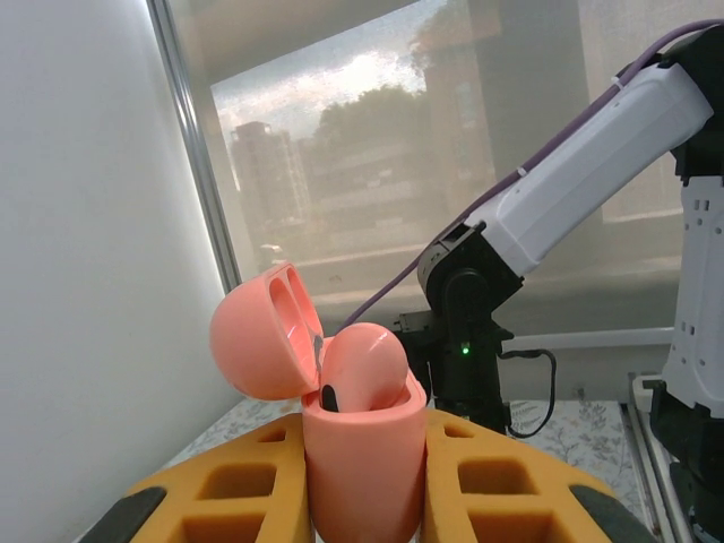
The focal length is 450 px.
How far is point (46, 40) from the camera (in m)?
0.697
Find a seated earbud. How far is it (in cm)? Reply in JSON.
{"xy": [363, 376], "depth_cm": 7.3}
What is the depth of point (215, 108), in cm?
92.4
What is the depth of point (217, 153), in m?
0.945
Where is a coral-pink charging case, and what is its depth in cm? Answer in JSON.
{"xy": [365, 457], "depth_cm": 6.6}
